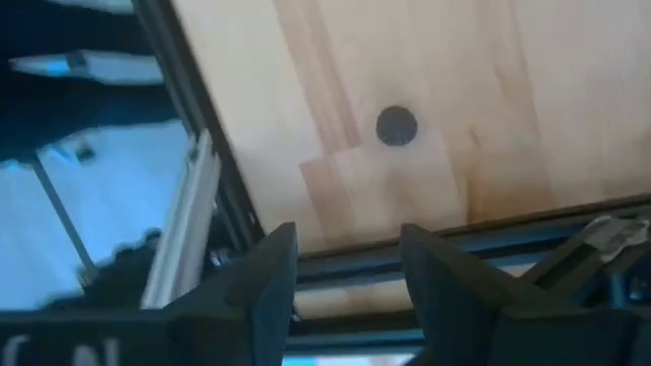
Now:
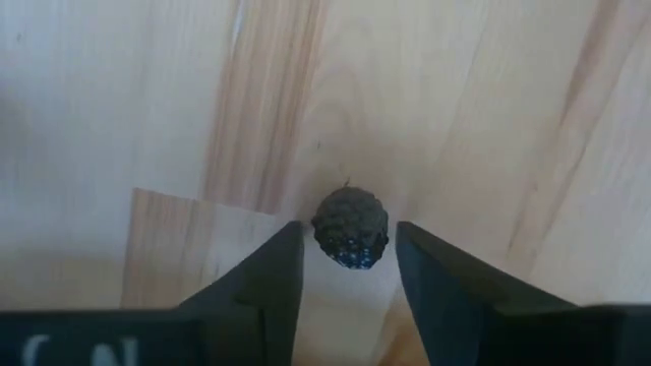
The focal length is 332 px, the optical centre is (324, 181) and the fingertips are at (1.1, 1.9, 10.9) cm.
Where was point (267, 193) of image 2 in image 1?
[351, 136]
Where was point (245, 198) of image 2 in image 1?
[343, 144]
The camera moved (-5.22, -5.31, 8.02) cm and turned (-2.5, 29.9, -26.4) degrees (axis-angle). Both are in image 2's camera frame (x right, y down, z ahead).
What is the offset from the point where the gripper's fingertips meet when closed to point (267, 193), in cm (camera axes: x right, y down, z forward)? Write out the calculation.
In image 1: (351, 136)
Lens distortion: small
Corrected for the turn = (351, 136) rotated by (2.5, -29.9, 26.4) degrees = (198, 93)
Disparity in y = 93 - 193 = -100 px
Pixels from centre = 93 - 181 = -88 px
Depth = (focal length · move down - pixels from centre · move ahead) / disparity = (332 · (-5.31) - (-88) · 8.02) / (-100) = (-1762.92 - (-705.76)) / (-100) = -1057.16 / (-100) = 10.6 cm
Right of the camera = (x - centre x) · depth / focal length = (267 - 324) · 10.6 / 332 = -1.8 cm
Down from the camera = (y - centre y) · depth / focal length = (193 - 181) · 10.6 / 332 = 0.4 cm
From the fingertips = (right, down, depth) - fingertips = (-1.8, 0.4, 10.6) - (1.1, 1.9, 10.9) = (-2.9, -1.5, -0.3) cm
Would the fingertips close on that exact spot? maybe
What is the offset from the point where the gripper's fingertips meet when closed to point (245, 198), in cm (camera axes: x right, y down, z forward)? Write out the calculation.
In image 1: (343, 144)
Lens distortion: small
Corrected for the turn = (343, 144) rotated by (2.5, -29.9, 26.4) degrees = (185, 96)
Disparity in y = 96 - 198 = -102 px
Pixels from centre = 96 - 181 = -85 px
Depth = (focal length · move down - pixels from centre · move ahead) / disparity = (332 · (-5.31) - (-85) · 8.02) / (-102) = (-1762.92 - (-681.7)) / (-102) = -1081.22 / (-102) = 10.6 cm
Right of the camera = (x - centre x) · depth / focal length = (245 - 324) · 10.6 / 332 = -2.5 cm
Down from the camera = (y - centre y) · depth / focal length = (198 - 181) · 10.6 / 332 = 0.5 cm
From the fingertips = (right, down, depth) - fingertips = (-2.5, 0.5, 10.6) - (1.1, 1.9, 10.9) = (-3.6, -1.4, -0.3) cm
Would the fingertips close on that exact spot? maybe
